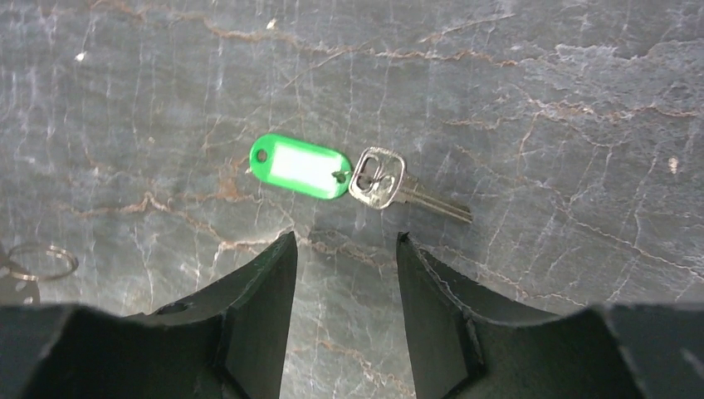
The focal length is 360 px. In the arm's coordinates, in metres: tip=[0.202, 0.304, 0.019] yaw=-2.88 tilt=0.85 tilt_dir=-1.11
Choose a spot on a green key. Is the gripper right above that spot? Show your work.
Green key: pixel (332, 172)
Where the gripper would land: (351, 237)
Gap right in the picture: about -0.008 m
Gap up in the picture: about 0.029 m
Picture right, in the arm's axes = (cos(yaw), sin(yaw)) = (cos(-2.88), sin(-2.88)) = (-0.966, -0.259)
Picture up, in the arm's axes = (-sin(yaw), cos(yaw)) = (0.259, -0.966)
Move = gap right * picture right + gap up * picture up = -0.008 * (-0.966, -0.259) + 0.029 * (0.259, -0.966) = (0.015, -0.026) m
New position = tip + move = (0.202, 0.304) + (0.015, -0.026) = (0.217, 0.278) m
Length of the move = sqrt(0.015^2 + (-0.026)^2) = 0.030 m
Lined up (within 0.02 m)? 0.030 >= 0.02, so no
